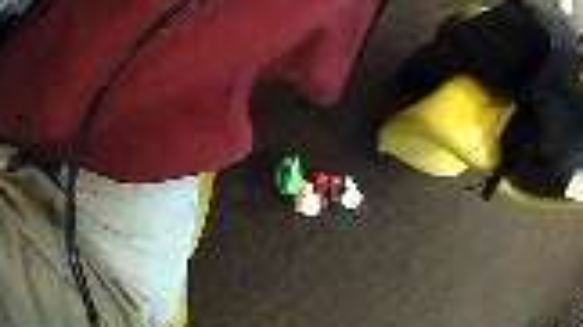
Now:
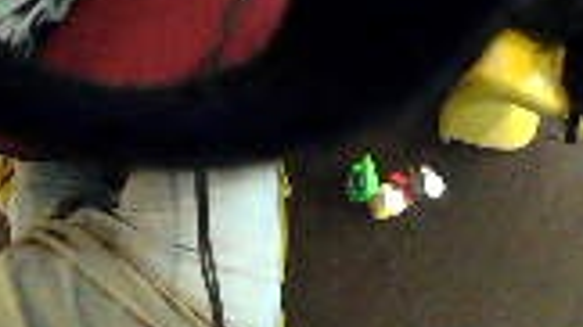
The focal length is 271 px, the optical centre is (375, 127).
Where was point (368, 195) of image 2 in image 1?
[289, 191]
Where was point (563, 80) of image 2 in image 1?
[500, 139]
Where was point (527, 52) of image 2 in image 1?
[474, 102]
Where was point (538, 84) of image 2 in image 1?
[474, 136]
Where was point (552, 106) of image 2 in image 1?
[480, 162]
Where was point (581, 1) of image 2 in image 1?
[544, 74]
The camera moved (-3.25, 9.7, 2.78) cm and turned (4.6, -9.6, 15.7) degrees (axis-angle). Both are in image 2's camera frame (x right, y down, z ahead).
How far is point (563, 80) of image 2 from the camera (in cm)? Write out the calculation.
In image 1: (500, 139)
Lens distortion: too large to triangulate
Estimated depth ≈ 58.8 cm
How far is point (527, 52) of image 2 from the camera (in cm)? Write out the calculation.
In image 1: (474, 102)
Lens distortion: too large to triangulate
Estimated depth ≈ 58.2 cm
